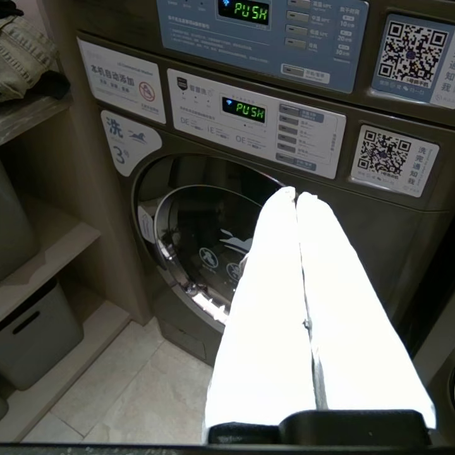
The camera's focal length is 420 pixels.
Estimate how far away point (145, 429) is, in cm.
121.8
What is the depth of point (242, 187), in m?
0.728
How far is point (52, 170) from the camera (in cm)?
106.0
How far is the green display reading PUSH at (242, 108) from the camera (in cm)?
63.5
